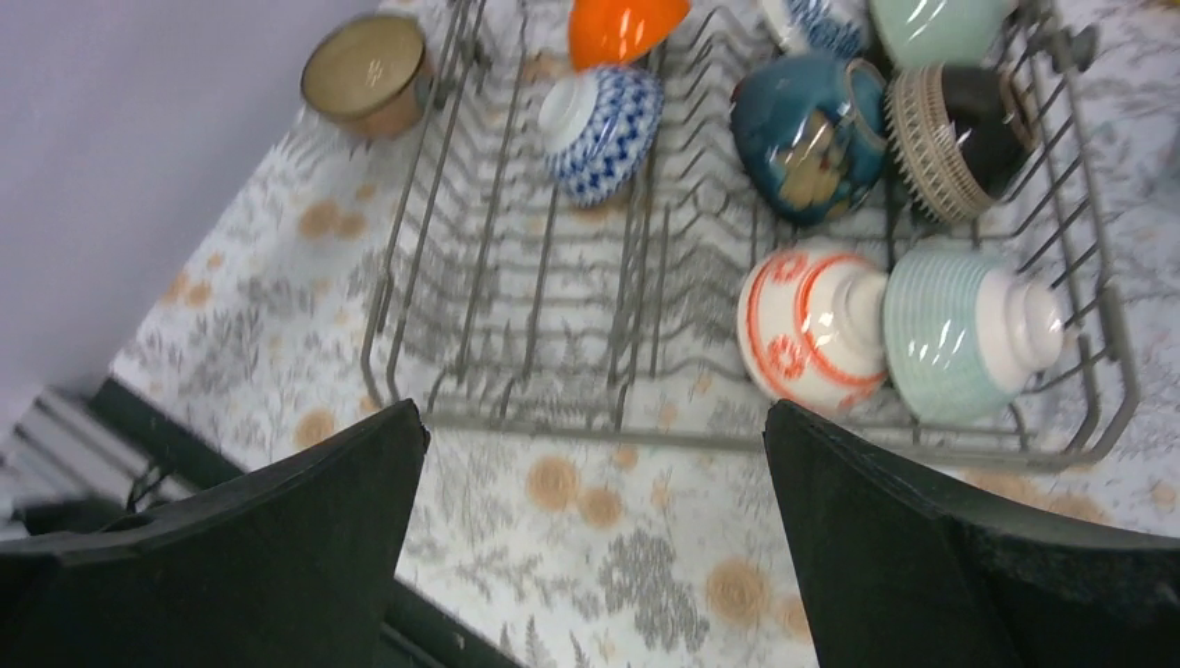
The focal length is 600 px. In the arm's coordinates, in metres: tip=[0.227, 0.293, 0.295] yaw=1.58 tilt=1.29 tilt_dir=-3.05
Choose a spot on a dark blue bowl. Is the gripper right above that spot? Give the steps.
Dark blue bowl: at (804, 112)
Going straight down, the gripper lands at: (704, 529)
Offset right in the image ≈ 0.089 m
Offset up in the image ≈ 0.235 m
Image right, in the arm's axes = (cos(yaw), sin(yaw)) = (cos(1.58), sin(1.58)) = (-0.009, 1.000)
Image up, in the arm's axes = (-sin(yaw), cos(yaw)) = (-1.000, -0.009)
Move = offset right × image right + offset up × image up = 0.089 × (-0.009, 1.000) + 0.235 × (-1.000, -0.009) = (-0.236, 0.087) m
Target = tip + move = (0.227, 0.293) + (-0.236, 0.087) = (-0.009, 0.380) m
Length of the move = √((-0.236)² + 0.087²) = 0.252 m
Lined up (within 0.02 m)? 0.252 ≥ 0.02, so no
